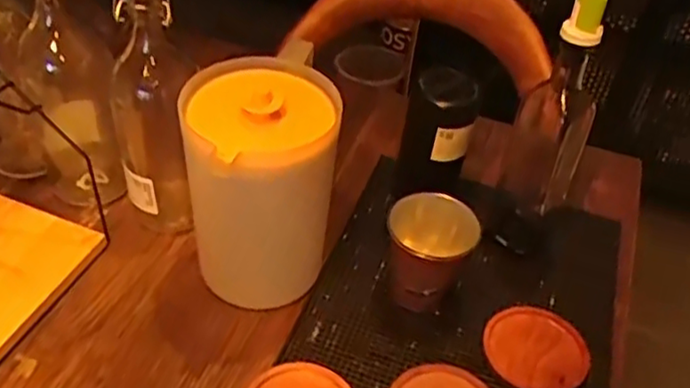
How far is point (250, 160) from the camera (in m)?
0.59
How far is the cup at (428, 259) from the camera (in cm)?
68.7
